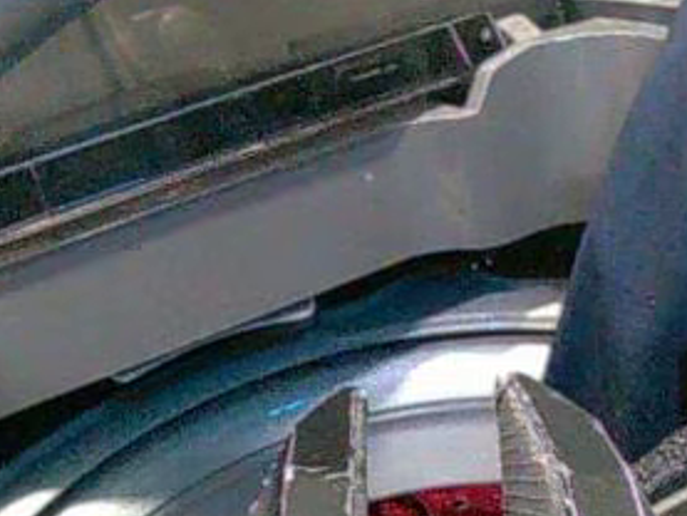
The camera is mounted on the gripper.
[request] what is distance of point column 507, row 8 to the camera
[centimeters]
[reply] about 45.3 cm
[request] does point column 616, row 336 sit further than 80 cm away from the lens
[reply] no
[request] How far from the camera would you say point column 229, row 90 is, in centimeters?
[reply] about 41.9 cm
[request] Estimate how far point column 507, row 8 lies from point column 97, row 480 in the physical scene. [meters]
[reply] about 0.281 m
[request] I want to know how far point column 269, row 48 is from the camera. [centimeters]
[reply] about 42.9 cm
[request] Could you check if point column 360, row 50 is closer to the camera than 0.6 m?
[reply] yes
